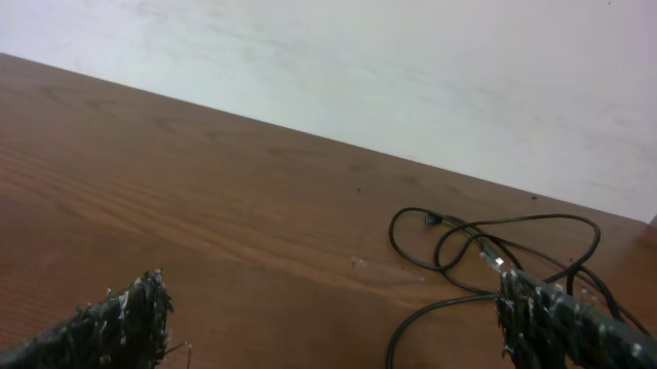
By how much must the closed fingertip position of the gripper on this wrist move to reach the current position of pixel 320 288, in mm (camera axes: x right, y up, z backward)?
(-4, -65, -219)

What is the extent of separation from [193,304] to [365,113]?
0.43 m

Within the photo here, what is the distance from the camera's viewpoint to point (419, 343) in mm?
285

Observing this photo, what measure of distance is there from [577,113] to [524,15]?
0.19m

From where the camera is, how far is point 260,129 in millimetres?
584

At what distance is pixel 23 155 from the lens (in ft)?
1.25

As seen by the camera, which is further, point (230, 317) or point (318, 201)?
point (318, 201)

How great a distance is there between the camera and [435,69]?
53.9 cm

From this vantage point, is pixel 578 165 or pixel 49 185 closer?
pixel 49 185

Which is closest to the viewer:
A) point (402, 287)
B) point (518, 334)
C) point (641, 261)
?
point (518, 334)

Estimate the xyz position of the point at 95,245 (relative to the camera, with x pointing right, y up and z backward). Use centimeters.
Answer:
(-20.6, -5.6, -29.7)

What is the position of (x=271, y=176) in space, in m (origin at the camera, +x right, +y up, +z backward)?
(-0.075, 0.009, -0.462)

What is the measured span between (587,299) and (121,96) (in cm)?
74.0

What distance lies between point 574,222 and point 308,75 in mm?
511

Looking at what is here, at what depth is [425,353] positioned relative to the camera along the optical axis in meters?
0.28

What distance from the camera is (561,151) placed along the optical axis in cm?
57.3

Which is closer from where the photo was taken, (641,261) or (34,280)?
(34,280)

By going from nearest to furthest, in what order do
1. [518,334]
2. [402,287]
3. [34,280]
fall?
[518,334] → [34,280] → [402,287]

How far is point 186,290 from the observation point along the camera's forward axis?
0.28m

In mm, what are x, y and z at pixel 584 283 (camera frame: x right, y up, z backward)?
(323, -125, -411)

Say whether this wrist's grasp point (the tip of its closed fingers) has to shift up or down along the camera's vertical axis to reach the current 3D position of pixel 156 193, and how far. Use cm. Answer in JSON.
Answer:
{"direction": "up", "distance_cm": 2.3}

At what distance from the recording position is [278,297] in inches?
11.58

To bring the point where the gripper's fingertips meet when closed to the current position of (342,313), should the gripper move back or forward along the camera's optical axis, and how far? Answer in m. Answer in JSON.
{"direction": "forward", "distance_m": 0.201}

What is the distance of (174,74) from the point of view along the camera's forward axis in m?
0.61

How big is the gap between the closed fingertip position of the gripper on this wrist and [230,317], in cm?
20.2

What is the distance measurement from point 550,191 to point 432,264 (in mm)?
384

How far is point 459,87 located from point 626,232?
15.02 inches
